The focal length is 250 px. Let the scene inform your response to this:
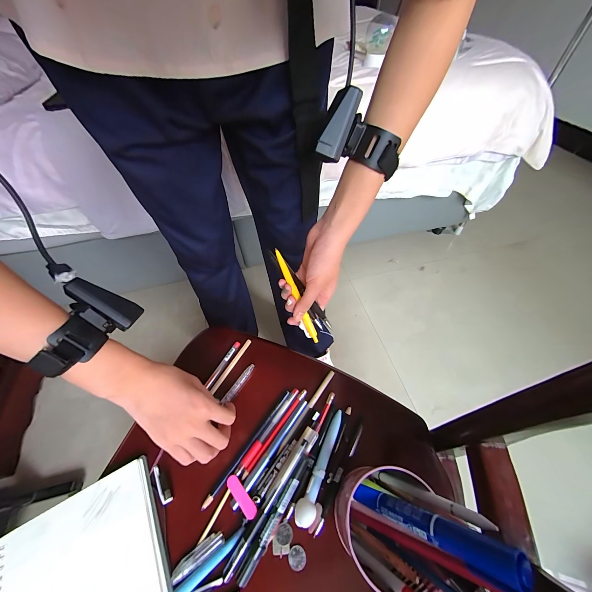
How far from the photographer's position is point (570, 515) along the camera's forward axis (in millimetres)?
715

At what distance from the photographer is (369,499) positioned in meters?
0.24

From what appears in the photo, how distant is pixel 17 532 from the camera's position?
0.27 meters

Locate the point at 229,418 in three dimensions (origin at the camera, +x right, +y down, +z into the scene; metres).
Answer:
(-0.080, 0.148, 0.300)

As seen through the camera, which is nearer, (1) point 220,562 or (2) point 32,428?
(1) point 220,562

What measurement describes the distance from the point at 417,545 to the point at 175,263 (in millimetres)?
902

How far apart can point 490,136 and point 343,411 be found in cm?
84.1

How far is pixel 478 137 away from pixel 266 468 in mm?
923

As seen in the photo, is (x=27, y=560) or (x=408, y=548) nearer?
(x=408, y=548)

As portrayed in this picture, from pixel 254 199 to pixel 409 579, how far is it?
1.722 feet

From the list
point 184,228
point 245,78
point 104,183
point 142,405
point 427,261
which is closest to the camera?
point 142,405

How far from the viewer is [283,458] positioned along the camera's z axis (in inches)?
11.89

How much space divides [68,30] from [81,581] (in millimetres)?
525

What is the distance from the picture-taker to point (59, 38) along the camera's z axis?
22.8 centimetres

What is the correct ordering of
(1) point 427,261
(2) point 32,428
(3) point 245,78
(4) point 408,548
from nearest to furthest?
(4) point 408,548 → (3) point 245,78 → (2) point 32,428 → (1) point 427,261

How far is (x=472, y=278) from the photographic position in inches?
40.59

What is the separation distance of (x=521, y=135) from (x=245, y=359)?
3.037 feet

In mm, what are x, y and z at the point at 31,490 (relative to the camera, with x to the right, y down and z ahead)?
(-685, 504, 644)

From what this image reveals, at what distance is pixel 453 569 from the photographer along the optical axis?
183 mm

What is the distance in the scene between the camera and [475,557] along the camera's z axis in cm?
16.5

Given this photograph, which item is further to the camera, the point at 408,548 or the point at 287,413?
the point at 287,413

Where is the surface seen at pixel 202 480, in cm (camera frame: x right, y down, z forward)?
(-11.3, 22.4, 30.1)

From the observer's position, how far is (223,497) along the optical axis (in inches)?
11.40
